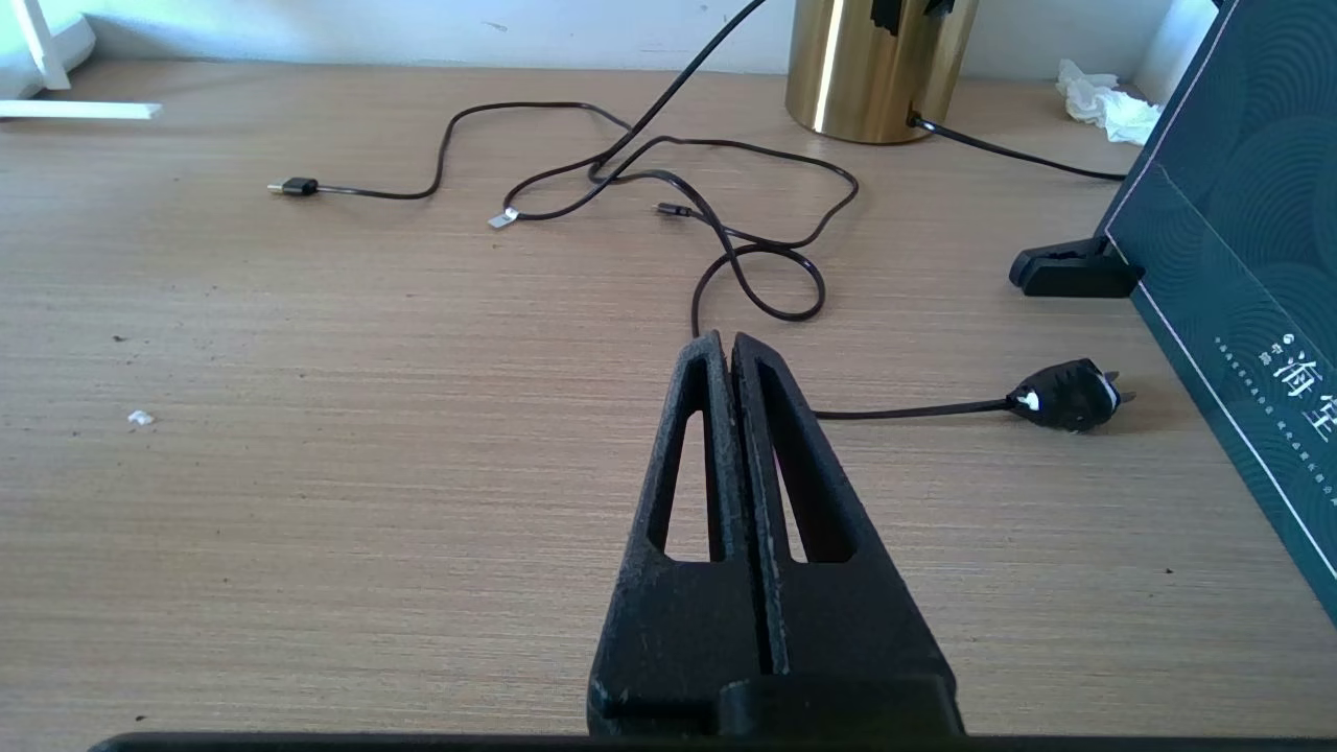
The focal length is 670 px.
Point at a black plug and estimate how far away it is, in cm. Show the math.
Position in the image: (1070, 398)
Endpoints: (1015, 413), (1113, 386)
Apparent size = √((1113 − 1015)² + (413 − 386)²) = 102 px
Actual size ≈ 4.5 cm
Depth = focal length × actual size / apparent size = 670 × 4.5 / 102 = 29.6 cm
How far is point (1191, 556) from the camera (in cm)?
26.6
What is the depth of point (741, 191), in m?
0.431
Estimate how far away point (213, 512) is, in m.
0.270
